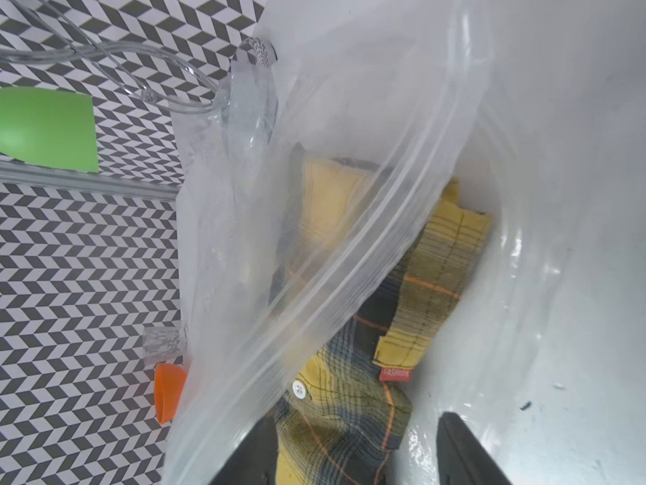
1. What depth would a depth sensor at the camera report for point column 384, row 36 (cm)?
about 21.5 cm
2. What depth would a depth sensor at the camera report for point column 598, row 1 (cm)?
about 12.3 cm
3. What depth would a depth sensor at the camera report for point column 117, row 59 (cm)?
about 43.9 cm
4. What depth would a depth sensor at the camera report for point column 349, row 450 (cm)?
about 18.3 cm
